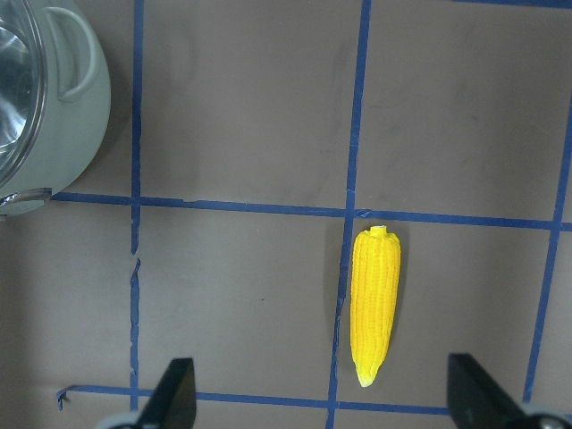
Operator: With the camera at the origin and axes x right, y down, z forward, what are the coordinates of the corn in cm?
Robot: 9.3, 3.3, 43.3
